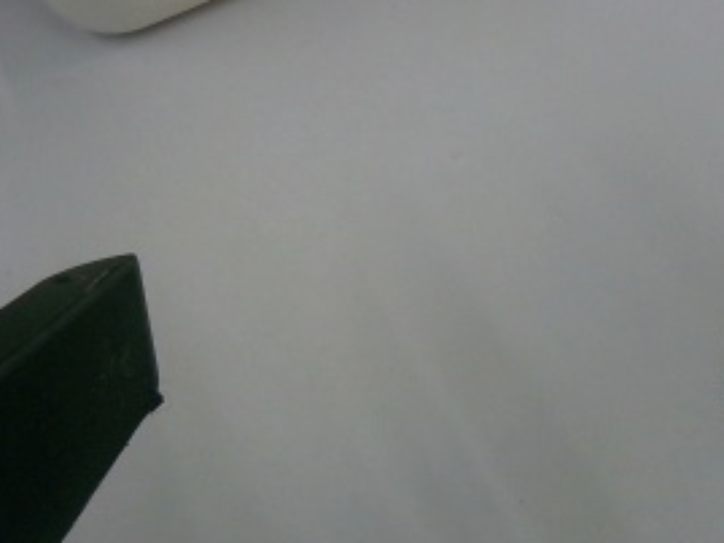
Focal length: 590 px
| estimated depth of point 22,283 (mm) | 231 |
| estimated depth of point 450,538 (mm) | 183 |
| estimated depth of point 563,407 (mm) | 198 |
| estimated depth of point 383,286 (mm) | 222 |
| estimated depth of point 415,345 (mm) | 211 |
